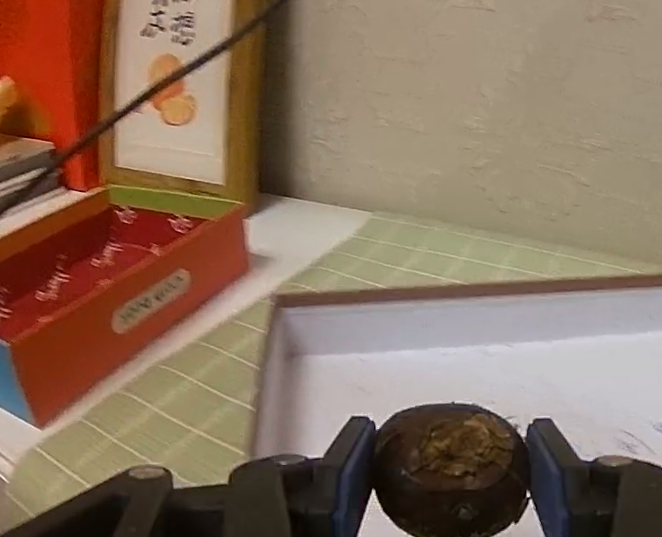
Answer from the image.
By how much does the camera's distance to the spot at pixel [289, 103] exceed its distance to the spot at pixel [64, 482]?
374 millimeters.
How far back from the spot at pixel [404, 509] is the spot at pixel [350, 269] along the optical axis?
405 millimeters.
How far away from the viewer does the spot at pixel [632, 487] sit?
87 millimeters.
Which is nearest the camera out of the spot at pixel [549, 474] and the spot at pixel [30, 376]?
The spot at pixel [549, 474].
